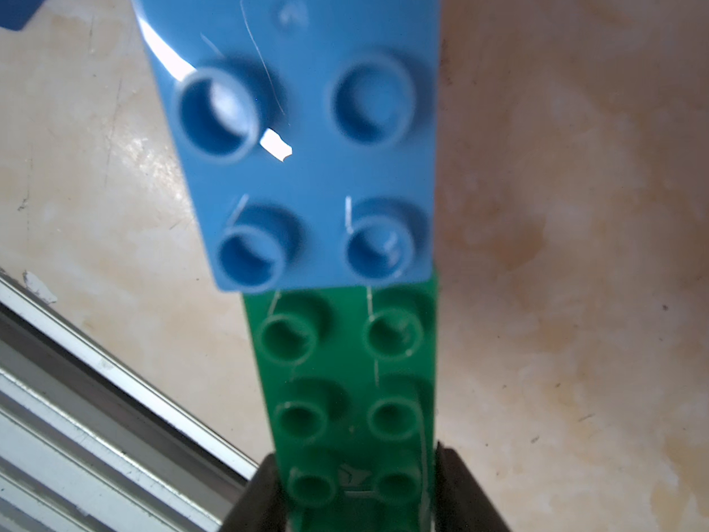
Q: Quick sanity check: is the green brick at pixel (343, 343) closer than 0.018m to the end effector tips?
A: No.
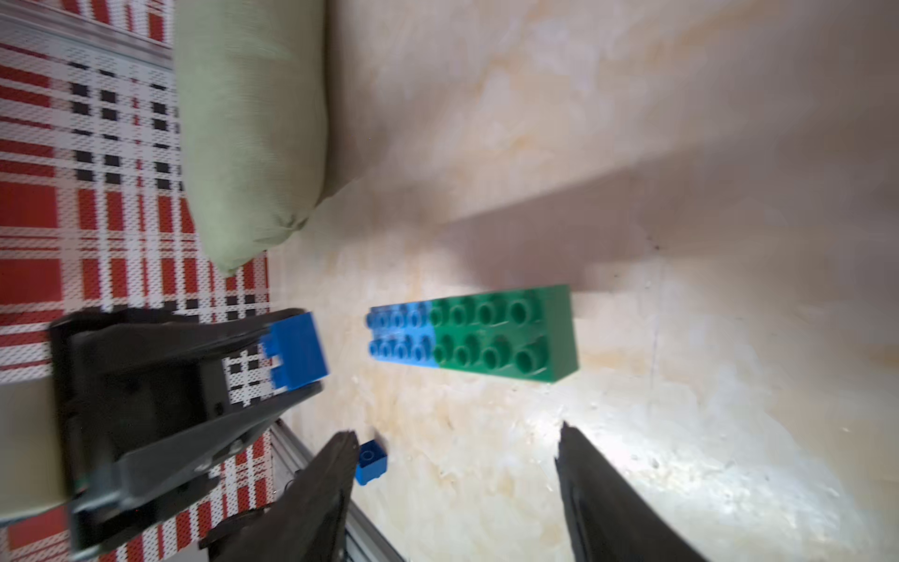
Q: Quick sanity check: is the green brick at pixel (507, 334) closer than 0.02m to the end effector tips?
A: No.
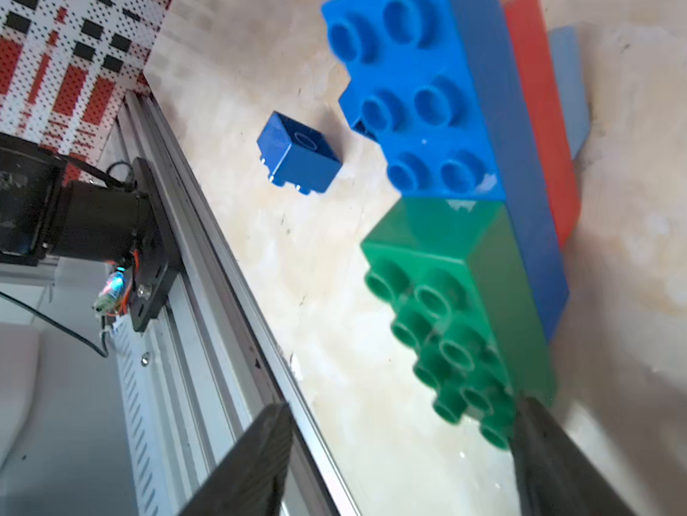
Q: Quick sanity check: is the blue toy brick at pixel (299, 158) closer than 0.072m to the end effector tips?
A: No.
